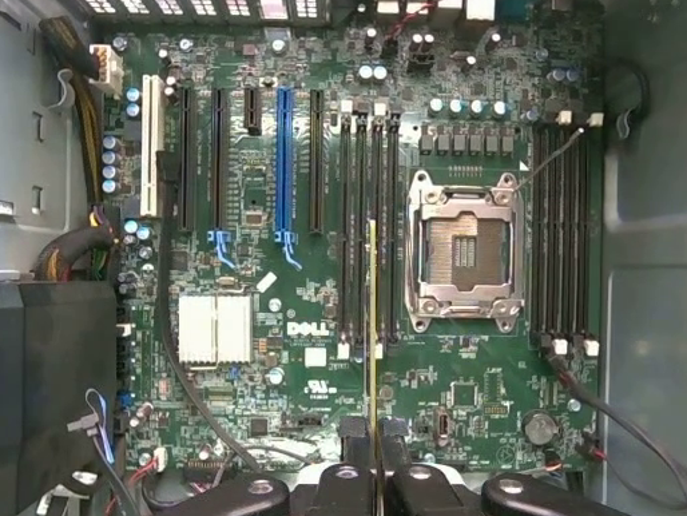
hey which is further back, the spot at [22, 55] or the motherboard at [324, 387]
The motherboard at [324, 387].
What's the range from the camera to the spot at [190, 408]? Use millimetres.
335 millimetres.
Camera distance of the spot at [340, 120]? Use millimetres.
339 millimetres.
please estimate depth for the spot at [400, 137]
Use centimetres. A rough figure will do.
34 centimetres.
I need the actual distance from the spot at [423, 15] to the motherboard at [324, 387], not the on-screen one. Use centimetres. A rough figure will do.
24 centimetres.
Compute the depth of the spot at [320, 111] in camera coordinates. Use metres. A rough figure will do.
0.34 metres.
